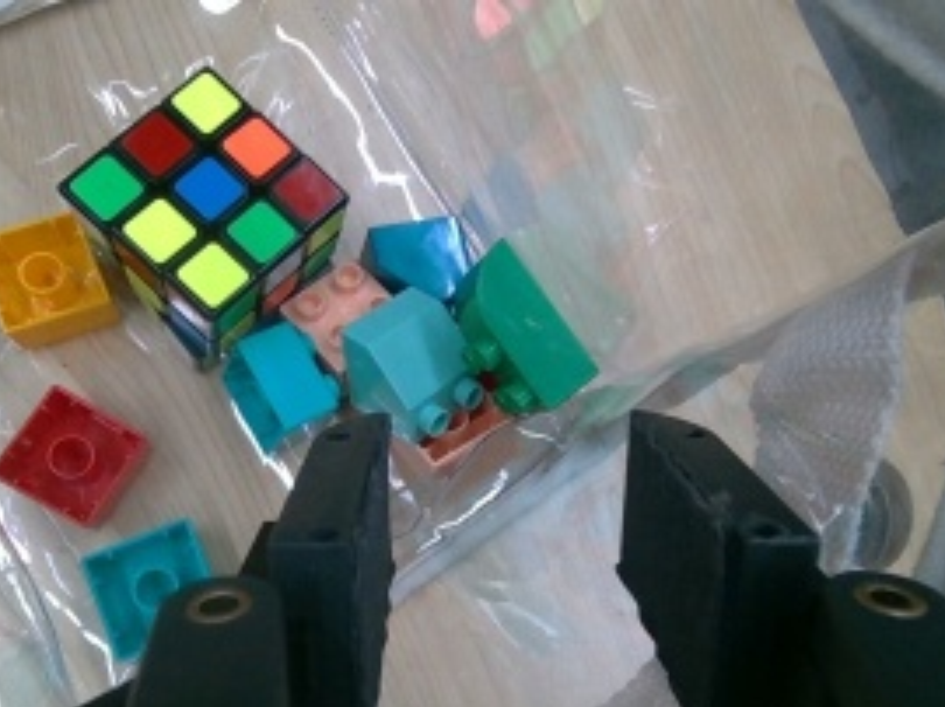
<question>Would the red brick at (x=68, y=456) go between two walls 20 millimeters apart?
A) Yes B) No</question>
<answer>B</answer>
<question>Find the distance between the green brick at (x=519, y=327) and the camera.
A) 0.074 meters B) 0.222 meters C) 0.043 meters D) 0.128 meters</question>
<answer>B</answer>
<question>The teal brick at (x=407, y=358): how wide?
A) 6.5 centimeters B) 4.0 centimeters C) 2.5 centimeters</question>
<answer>B</answer>
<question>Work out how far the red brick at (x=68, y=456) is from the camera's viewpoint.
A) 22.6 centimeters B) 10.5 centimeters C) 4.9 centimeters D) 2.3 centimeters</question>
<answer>A</answer>
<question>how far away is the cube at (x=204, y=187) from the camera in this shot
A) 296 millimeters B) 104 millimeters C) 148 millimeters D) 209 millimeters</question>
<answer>D</answer>
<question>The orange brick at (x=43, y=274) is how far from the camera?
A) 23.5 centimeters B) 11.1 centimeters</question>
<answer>A</answer>
